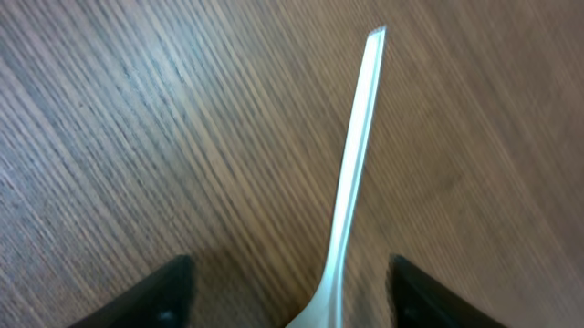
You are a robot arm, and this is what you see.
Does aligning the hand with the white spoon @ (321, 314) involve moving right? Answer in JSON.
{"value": true}
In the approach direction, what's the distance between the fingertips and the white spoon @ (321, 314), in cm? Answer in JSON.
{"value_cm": 0.6}
